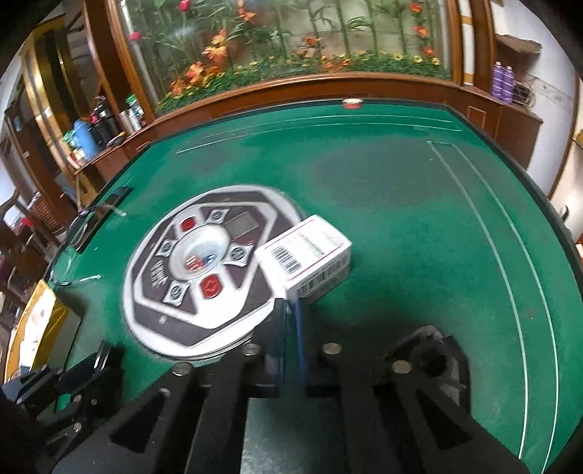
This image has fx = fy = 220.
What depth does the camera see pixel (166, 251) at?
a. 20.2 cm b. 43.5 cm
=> a.
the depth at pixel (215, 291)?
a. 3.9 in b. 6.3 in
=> b.
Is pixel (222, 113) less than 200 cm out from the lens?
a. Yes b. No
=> a.
